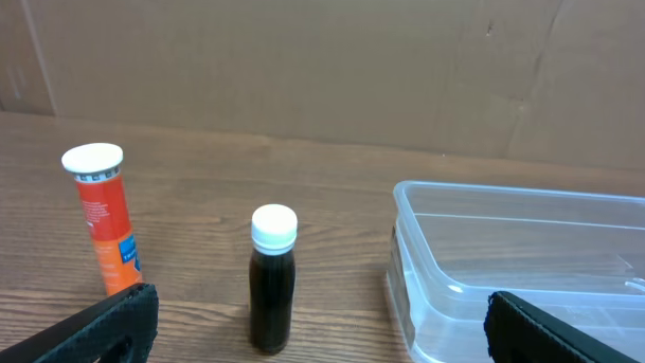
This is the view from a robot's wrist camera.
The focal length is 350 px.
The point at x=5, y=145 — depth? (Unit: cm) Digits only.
49.1

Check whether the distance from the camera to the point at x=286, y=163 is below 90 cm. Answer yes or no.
Yes.

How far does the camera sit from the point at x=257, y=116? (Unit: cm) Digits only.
60.4

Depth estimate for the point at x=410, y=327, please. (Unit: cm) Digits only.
25.6

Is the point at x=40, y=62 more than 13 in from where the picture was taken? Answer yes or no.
Yes.

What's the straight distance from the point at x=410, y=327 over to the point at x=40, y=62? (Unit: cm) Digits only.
67.6

